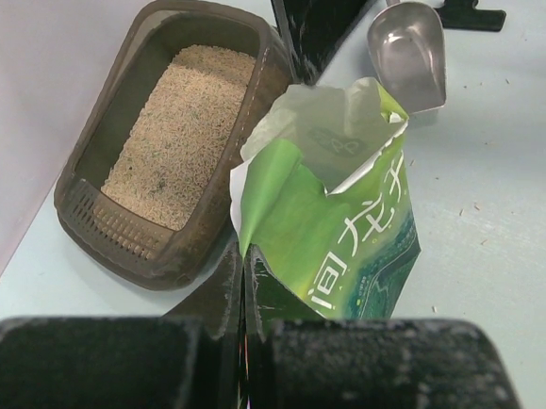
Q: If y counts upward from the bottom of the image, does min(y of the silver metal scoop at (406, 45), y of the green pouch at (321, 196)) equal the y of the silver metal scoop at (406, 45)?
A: No
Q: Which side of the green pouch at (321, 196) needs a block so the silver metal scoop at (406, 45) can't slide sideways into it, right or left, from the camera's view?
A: Right
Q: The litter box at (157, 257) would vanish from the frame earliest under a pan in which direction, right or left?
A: Right
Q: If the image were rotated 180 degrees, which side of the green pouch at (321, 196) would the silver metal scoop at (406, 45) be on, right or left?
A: Left
